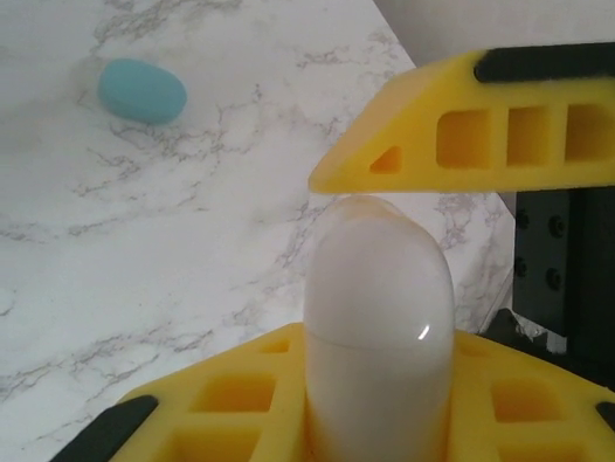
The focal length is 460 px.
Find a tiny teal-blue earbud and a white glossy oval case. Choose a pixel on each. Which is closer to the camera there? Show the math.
Tiny teal-blue earbud: at (140, 91), depth ≈ 33.2 cm
White glossy oval case: at (377, 330), depth ≈ 5.4 cm
Compare the depths: 5.4 < 33.2
Closer: white glossy oval case
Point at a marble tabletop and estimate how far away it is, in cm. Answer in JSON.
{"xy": [175, 235], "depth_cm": 33.9}
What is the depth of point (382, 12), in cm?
69.4
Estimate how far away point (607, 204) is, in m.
0.12
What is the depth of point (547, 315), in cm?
14.0
